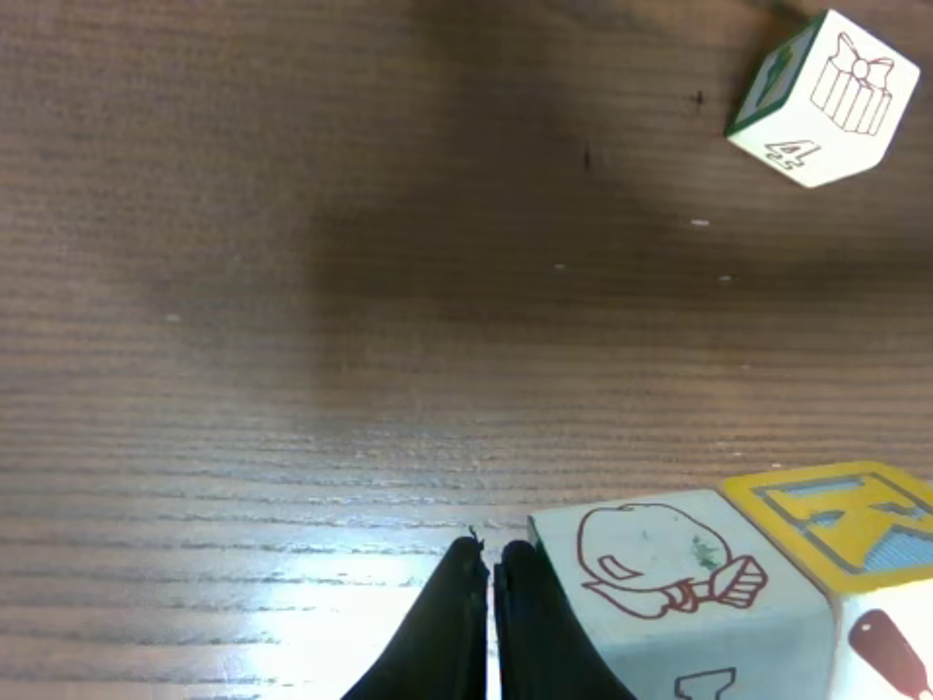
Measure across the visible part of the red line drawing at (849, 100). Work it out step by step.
Actual size ≈ 1.8 cm
Endpoints: (838, 125), (869, 60)
Apparent size = sqrt((869 - 838)^2 + (125 - 60)^2) = 72 px
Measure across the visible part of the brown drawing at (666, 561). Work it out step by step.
Actual size ≈ 2.5 cm
Endpoints: (578, 561), (755, 561)
Apparent size = 755 - 578 = 177 px
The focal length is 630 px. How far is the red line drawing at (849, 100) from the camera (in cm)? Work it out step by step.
Distance from the camera = focal length * actual size / apparent size = 630 * 1.8 / 72 = 15.8 cm
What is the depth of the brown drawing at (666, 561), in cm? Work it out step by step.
Distance from the camera = focal length * actual size / apparent size = 630 * 2.5 / 177 = 8.9 cm
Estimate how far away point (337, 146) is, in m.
0.163
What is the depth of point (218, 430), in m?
0.160
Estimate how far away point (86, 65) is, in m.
0.151
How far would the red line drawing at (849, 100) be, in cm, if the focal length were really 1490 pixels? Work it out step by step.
Distance from the camera = focal length * actual size / apparent size = 1490 * 1.8 / 72 = 37.2 cm
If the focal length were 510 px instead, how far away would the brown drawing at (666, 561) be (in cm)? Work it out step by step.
Distance from the camera = focal length * actual size / apparent size = 510 * 2.5 / 177 = 7.2 cm
